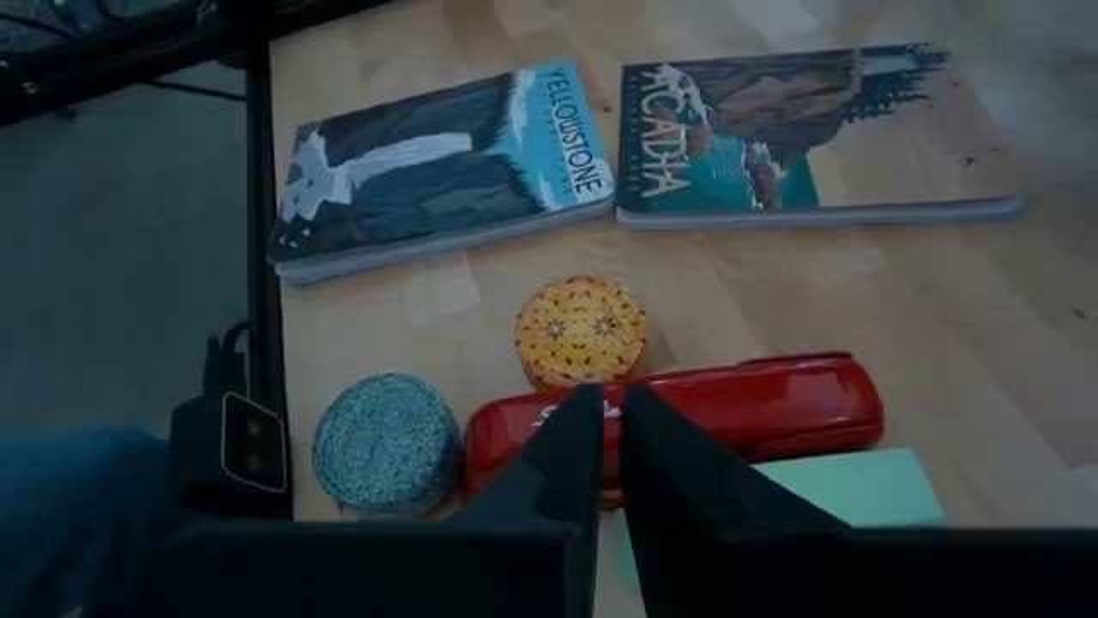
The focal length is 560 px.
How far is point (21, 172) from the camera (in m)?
1.69
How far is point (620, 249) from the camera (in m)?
0.33
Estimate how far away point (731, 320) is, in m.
0.30
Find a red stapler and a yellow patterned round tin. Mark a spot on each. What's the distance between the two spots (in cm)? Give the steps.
Red stapler: at (791, 405), depth ≈ 22.3 cm
Yellow patterned round tin: at (580, 328), depth ≈ 25.8 cm
Offset across the image ≈ 8.9 cm
Depth offset = 25.8 - 22.3 = 3.5 cm
Total distance = √(offset across the image² + depth offset²) = √(8.9² + 3.5²) = 9.6 cm
